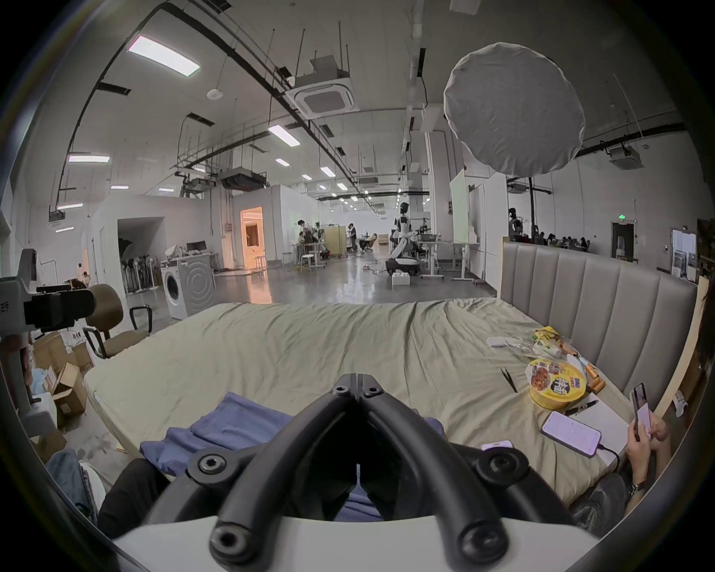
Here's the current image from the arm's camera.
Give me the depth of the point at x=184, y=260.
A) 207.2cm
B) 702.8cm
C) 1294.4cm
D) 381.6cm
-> A
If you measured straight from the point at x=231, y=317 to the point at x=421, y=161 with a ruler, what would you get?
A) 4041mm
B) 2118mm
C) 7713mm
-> C
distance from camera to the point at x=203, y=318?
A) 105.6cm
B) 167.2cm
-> A
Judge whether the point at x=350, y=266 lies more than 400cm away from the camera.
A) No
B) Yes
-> B
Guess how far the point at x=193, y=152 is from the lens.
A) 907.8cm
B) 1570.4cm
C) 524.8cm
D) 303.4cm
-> C
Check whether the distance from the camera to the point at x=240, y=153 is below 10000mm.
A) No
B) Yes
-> B
